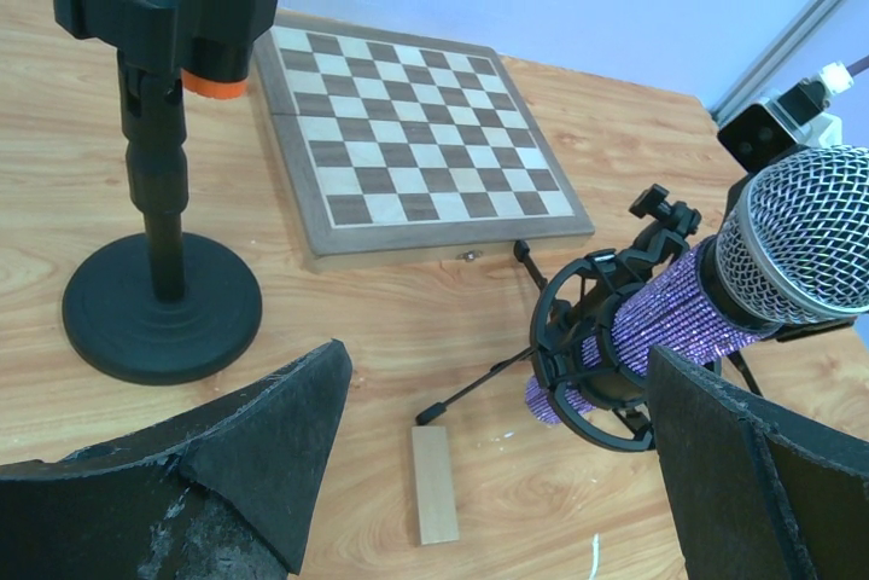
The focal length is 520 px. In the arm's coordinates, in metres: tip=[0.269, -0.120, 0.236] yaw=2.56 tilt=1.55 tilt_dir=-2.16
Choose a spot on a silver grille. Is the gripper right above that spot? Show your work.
Silver grille: at (826, 230)
Going straight down, the gripper lands at: (344, 533)
Gap right in the picture ≈ 0.087 m
Gap up in the picture ≈ 0.037 m
Picture right, in the arm's axes = (cos(yaw), sin(yaw)) = (cos(2.56), sin(2.56)) = (-0.836, 0.549)
Picture up, in the arm's axes = (-sin(yaw), cos(yaw)) = (-0.549, -0.836)
Move = gap right × picture right + gap up × picture up = 0.087 × (-0.836, 0.549) + 0.037 × (-0.549, -0.836) = (-0.093, 0.017) m
Goal = tip + move = (0.269, -0.120) + (-0.093, 0.017) = (0.176, -0.103) m
Length of the move = √((-0.093)² + 0.017²) = 0.095 m
Lined up (within 0.02 m)? 0.095 ≥ 0.02, so no
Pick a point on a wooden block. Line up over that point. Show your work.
Wooden block: at (431, 453)
Going straight down, the gripper lands at: (344, 533)
Gap right in the picture ≈ 0.046 m
Gap up in the picture ≈ 0.053 m
Picture right, in the arm's axes = (cos(yaw), sin(yaw)) = (cos(2.56), sin(2.56)) = (-0.836, 0.549)
Picture up, in the arm's axes = (-sin(yaw), cos(yaw)) = (-0.549, -0.836)
Move = gap right × picture right + gap up × picture up = 0.046 × (-0.836, 0.549) + 0.053 × (-0.549, -0.836) = (-0.068, -0.019) m
Goal = tip + move = (0.269, -0.120) + (-0.068, -0.019) = (0.201, -0.139) m
Length of the move = √((-0.068)² + (-0.019)²) = 0.071 m
Lined up to begin with (within 0.02 m)? 0.071 ≥ 0.02, so no
